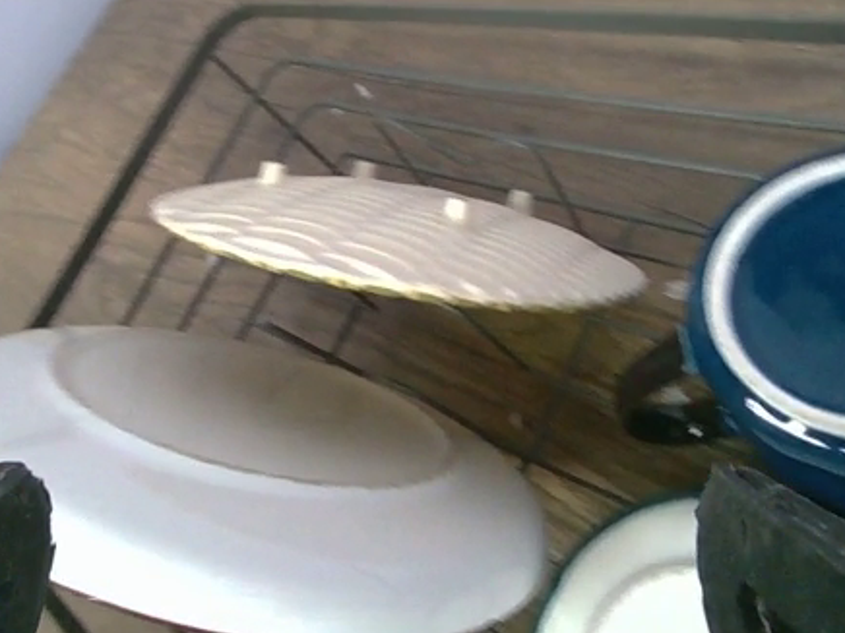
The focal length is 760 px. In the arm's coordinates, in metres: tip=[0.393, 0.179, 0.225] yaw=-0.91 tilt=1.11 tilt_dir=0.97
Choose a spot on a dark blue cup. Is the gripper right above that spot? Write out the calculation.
Dark blue cup: at (834, 333)
Spot straight below the gripper: (636, 622)
Offset right in the picture ≈ 0.060 m
Offset up in the picture ≈ 0.053 m
Picture right, in the arm's axes = (cos(yaw), sin(yaw)) = (cos(-0.91), sin(-0.91)) = (0.614, -0.790)
Picture up, in the arm's axes = (-sin(yaw), cos(yaw)) = (0.790, 0.614)
Move = offset right × picture right + offset up × picture up = 0.060 × (0.614, -0.790) + 0.053 × (0.790, 0.614) = (0.079, -0.015) m
Goal = tip + move = (0.393, 0.179) + (0.079, -0.015) = (0.472, 0.164) m
Distance to move = √(0.079² + (-0.015)²) = 0.080 m
Lined up (within 0.02 m)? 0.080 ≥ 0.02, so no
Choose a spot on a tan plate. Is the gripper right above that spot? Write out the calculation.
Tan plate: at (363, 233)
Spot straight below the gripper: (636, 622)
Offset right in the picture ≈ -0.046 m
Offset up in the picture ≈ 0.099 m
Picture right, in the arm's axes = (cos(yaw), sin(yaw)) = (cos(-0.91), sin(-0.91)) = (0.614, -0.790)
Picture up, in the arm's axes = (-sin(yaw), cos(yaw)) = (0.790, 0.614)
Move = offset right × picture right + offset up × picture up = -0.046 × (0.614, -0.790) + 0.099 × (0.790, 0.614) = (0.050, 0.097) m
Goal = tip + move = (0.393, 0.179) + (0.050, 0.097) = (0.443, 0.276) m
Distance to move = √(0.050² + 0.097²) = 0.109 m
Lined up (within 0.02 m)? 0.109 ≥ 0.02, so no
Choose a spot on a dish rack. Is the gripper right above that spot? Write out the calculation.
Dish rack: at (634, 120)
Spot straight below the gripper: (636, 622)
Offset right in the picture ≈ 0.019 m
Offset up in the picture ≈ 0.216 m
Picture right, in the arm's axes = (cos(yaw), sin(yaw)) = (cos(-0.91), sin(-0.91)) = (0.614, -0.790)
Picture up, in the arm's axes = (-sin(yaw), cos(yaw)) = (0.790, 0.614)
Move = offset right × picture right + offset up × picture up = 0.019 × (0.614, -0.790) + 0.216 × (0.790, 0.614) = (0.182, 0.118) m
Goal = tip + move = (0.393, 0.179) + (0.182, 0.118) = (0.575, 0.297) m
Distance to move = √(0.182² + 0.118²) = 0.217 m
Lined up (within 0.02 m)? 0.217 ≥ 0.02, so no
